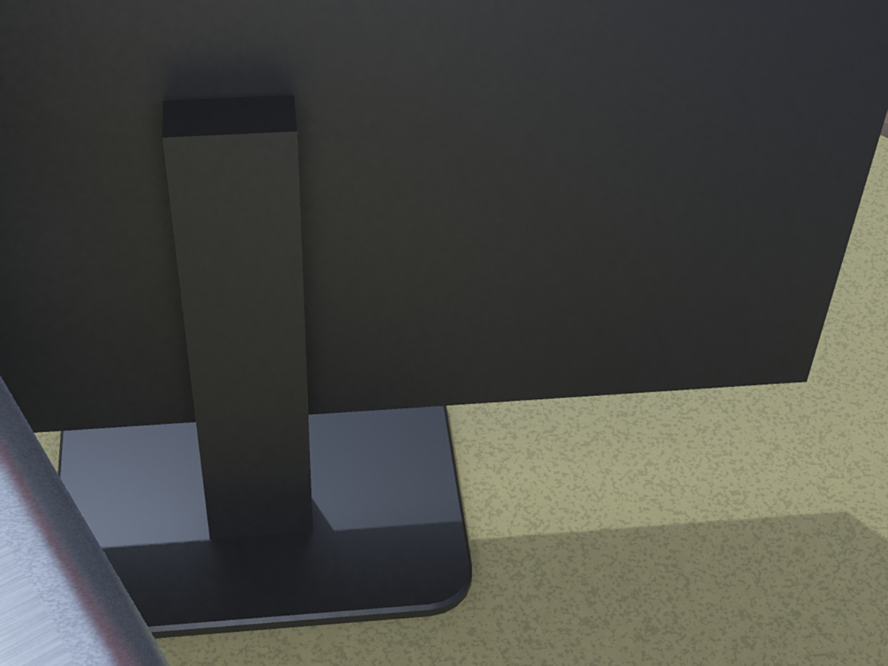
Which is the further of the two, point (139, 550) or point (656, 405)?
point (656, 405)

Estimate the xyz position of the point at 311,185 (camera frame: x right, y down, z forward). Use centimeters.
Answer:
(-6.0, -6.6, 69.6)

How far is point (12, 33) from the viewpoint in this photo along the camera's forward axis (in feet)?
2.04

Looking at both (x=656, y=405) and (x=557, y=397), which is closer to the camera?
(x=557, y=397)

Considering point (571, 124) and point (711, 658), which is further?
point (711, 658)

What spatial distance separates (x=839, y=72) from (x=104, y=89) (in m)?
0.32

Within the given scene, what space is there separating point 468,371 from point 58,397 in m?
0.21

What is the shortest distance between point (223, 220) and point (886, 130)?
6.687 ft

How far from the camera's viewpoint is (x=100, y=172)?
67.6 centimetres

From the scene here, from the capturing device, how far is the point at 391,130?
2.228ft

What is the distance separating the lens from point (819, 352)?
0.95 meters

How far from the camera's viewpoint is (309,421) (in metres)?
0.89

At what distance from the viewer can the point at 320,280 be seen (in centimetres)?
73.8

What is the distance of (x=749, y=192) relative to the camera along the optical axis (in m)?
0.73

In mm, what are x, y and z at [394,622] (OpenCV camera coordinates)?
(-26, 150, 805)

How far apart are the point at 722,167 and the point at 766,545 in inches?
9.37

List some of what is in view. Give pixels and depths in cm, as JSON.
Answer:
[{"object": "monitor", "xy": [422, 257], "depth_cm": 73.5}]

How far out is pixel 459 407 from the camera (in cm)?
91.2
